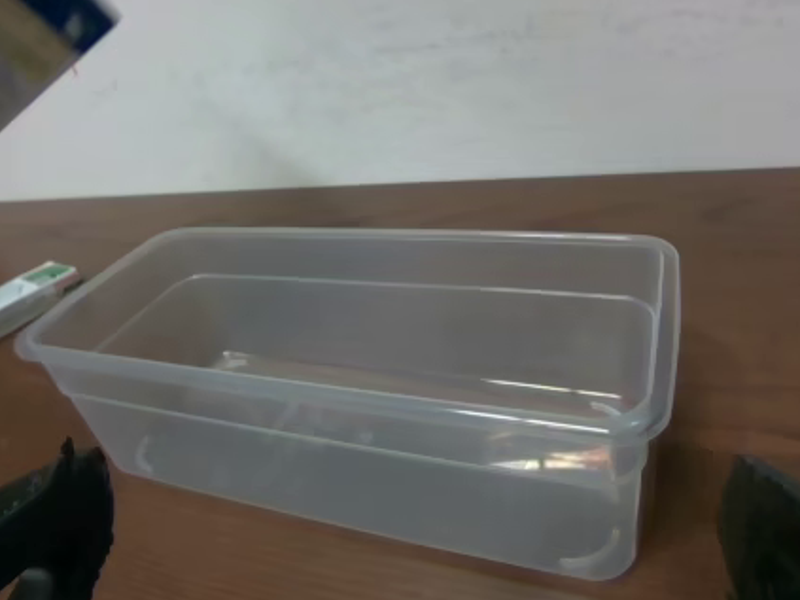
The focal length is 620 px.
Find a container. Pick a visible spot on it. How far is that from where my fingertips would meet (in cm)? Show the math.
Where the fingertips would meet: pixel (413, 503), depth ~ 9.5 cm
Container: pixel (422, 405), depth ~ 21.8 cm
Ahead = object depth - fingertip depth = 21.8 - 9.5 = 12.3 cm
Right of the fingertips ~ 0.3 cm
Down from the fingertips ~ 1.1 cm
Straight-line distance = sqrt(ahead**2 + right**2 + down**2) = sqrt(12.3**2 + 0.3**2 + 1.1**2) = 12.4 cm
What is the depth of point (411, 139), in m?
0.642
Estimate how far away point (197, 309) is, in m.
0.409
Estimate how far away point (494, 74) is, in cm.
57.8
